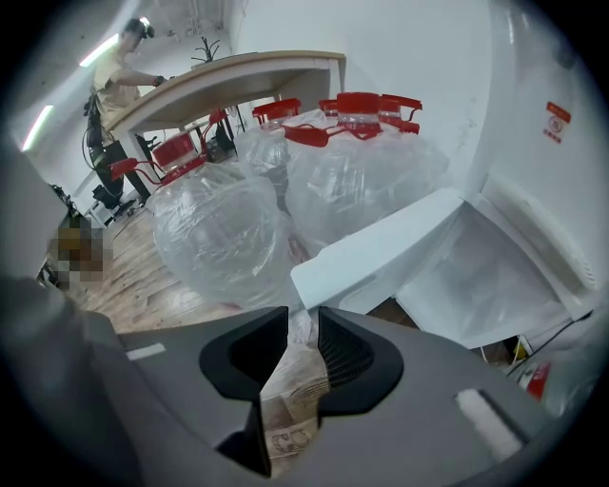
### Find the depth of the spot at pixel (339,330).
[a] 7.9 centimetres
[b] 16.1 centimetres
[c] 32.8 centimetres
a

### In this picture, how far from the camera is the spot at pixel (263,206)?
[a] 34.2 centimetres
[b] 22.2 centimetres
[c] 14.3 centimetres
b

### please estimate depth for the spot at pixel (304,280)
[a] 22.3 centimetres
[b] 41.1 centimetres
[c] 76.0 centimetres
[d] 12.0 centimetres
d

### So how far away from us is the spot at pixel (213,197) in this picture?
[a] 18.6 centimetres
[b] 31.9 centimetres
a

### Find which of the spot at pixel (331,256) and the spot at pixel (240,173) lies farther from the camera.
[a] the spot at pixel (331,256)
[b] the spot at pixel (240,173)
b

